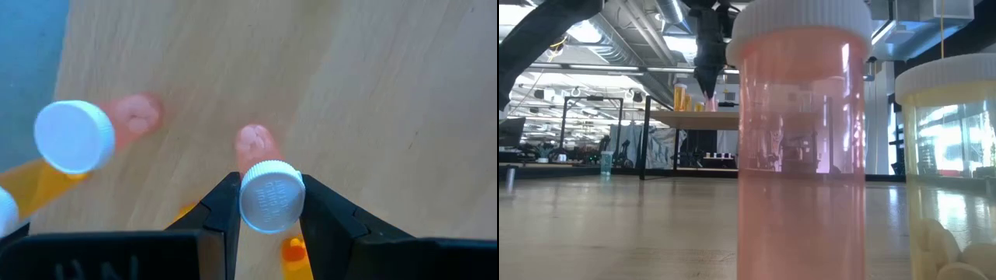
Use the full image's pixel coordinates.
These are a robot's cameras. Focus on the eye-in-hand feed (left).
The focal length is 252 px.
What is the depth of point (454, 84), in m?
0.141
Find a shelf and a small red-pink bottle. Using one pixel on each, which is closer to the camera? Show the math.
Shelf: pixel (374, 86), depth ≈ 14.3 cm
Small red-pink bottle: pixel (260, 167), depth ≈ 9.3 cm
Comparison: 9.3 < 14.3
Closer to the camera: small red-pink bottle
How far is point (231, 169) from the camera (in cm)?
16.0
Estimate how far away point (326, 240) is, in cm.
7.1
